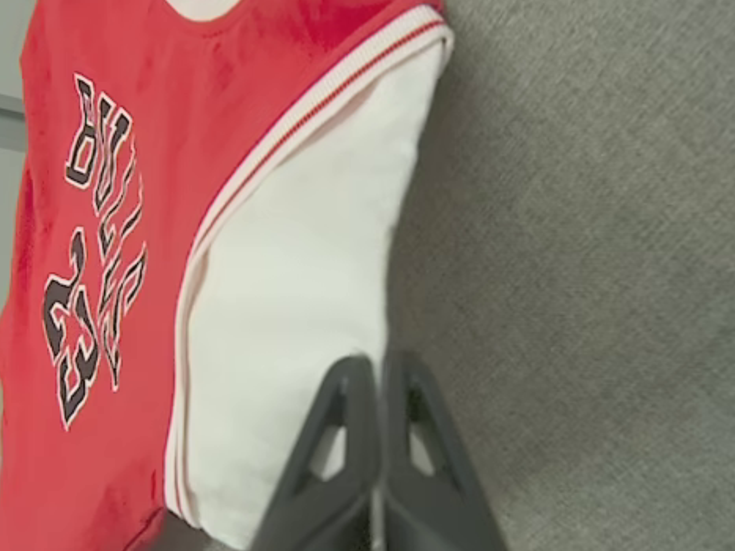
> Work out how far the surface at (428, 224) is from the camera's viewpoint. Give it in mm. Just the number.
187
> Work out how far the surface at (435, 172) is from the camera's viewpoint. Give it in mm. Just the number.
185
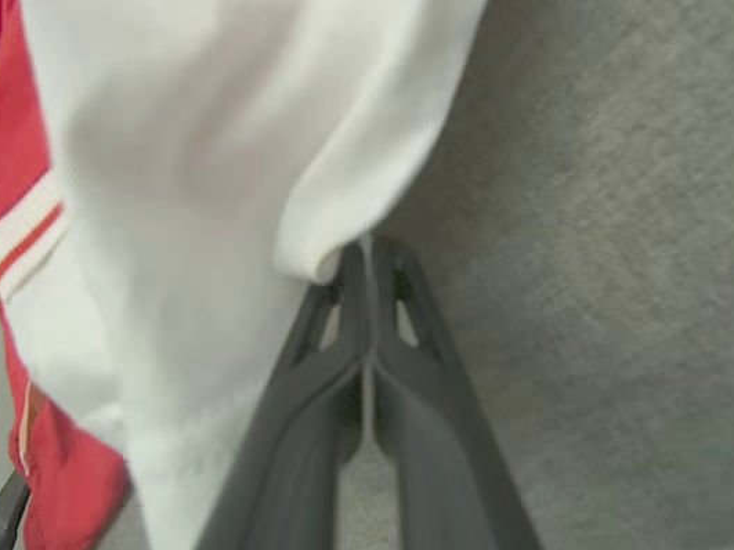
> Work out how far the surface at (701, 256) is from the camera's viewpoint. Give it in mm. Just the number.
82
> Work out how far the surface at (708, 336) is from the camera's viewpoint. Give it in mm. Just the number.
85
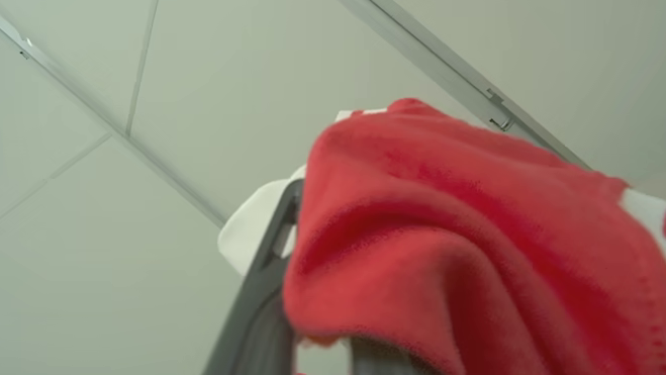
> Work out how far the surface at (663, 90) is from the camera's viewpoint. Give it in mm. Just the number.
711
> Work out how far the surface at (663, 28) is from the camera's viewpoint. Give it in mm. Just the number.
661
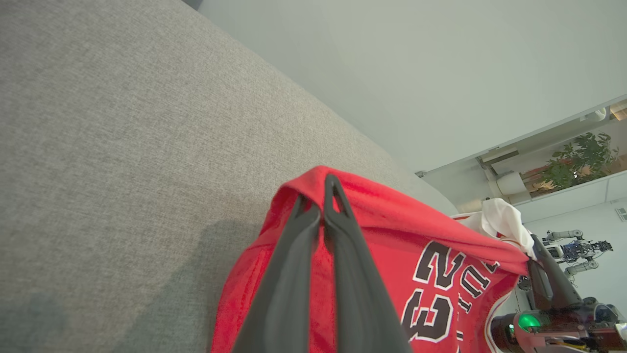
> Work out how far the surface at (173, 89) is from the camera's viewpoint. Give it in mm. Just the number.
159
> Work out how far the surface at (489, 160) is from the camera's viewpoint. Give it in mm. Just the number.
3356
